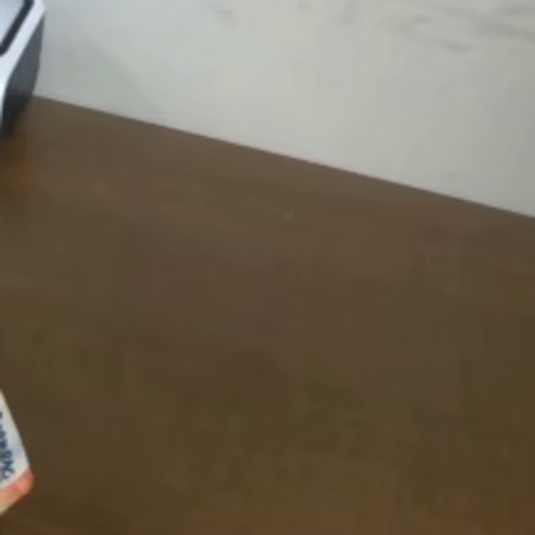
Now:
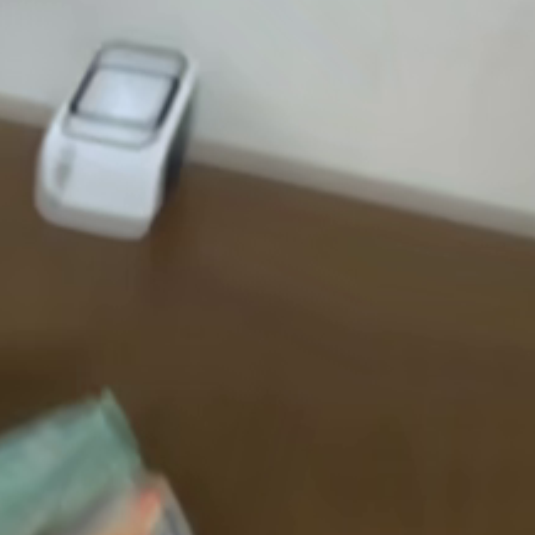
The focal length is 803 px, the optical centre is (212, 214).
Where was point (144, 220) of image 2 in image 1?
out of view
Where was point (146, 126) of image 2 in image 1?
out of view
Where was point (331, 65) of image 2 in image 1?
[185, 12]
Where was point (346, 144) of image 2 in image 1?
[198, 98]
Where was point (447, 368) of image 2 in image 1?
[301, 299]
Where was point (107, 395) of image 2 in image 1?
out of view
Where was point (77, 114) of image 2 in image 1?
out of view
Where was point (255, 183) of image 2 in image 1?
[102, 133]
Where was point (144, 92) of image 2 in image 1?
out of view
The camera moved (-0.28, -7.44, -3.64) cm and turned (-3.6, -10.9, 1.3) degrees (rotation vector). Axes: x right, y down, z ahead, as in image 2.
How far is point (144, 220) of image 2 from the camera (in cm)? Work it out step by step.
Same point in image 1: out of view, so can't triangulate
Estimated depth ≈ 57.8 cm
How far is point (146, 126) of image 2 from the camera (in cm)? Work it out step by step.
Same point in image 1: out of view, so can't triangulate
Estimated depth ≈ 57.2 cm
